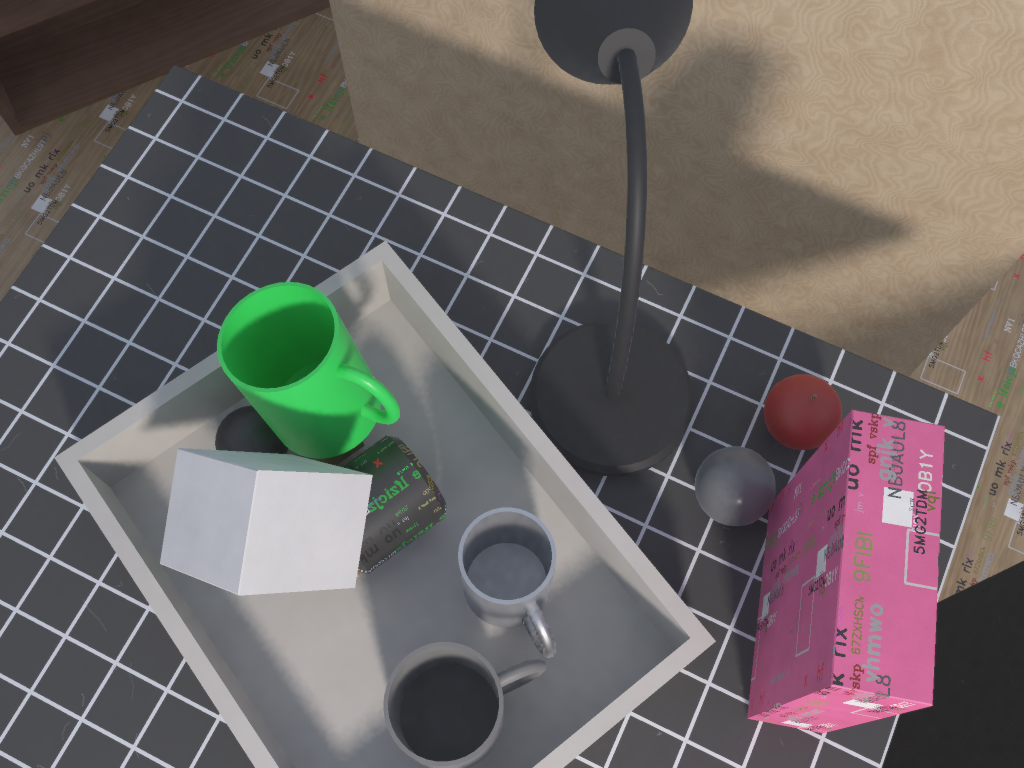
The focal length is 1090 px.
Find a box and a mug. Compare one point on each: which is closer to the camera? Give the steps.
Box: pixel (265, 521), depth ≈ 68.1 cm
Mug: pixel (509, 571), depth ≈ 84.6 cm
Depths: 68.1 < 84.6
Closer to the camera: box
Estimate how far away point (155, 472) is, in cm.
87.8
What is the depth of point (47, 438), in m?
0.89
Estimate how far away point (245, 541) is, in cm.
67.3
